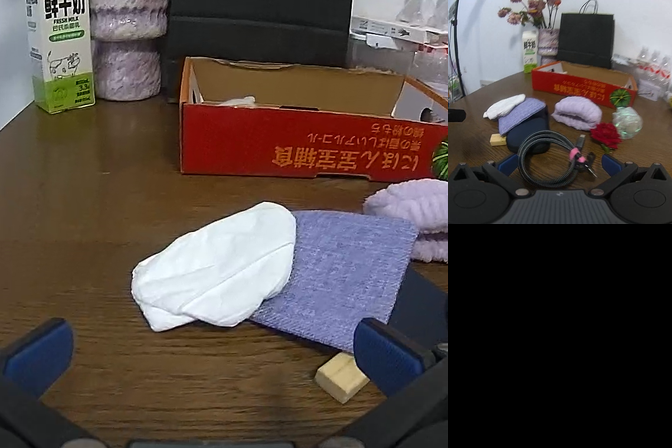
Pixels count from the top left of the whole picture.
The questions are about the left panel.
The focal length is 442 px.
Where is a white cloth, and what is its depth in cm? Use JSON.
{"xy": [217, 272], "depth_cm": 26.3}
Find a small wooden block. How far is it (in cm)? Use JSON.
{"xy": [342, 378], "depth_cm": 20.9}
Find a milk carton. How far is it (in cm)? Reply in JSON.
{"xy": [60, 30], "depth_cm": 52.7}
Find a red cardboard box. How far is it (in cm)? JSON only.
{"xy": [329, 151], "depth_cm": 41.3}
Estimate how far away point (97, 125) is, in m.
0.54
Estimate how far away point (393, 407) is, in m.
0.07
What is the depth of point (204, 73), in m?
0.59
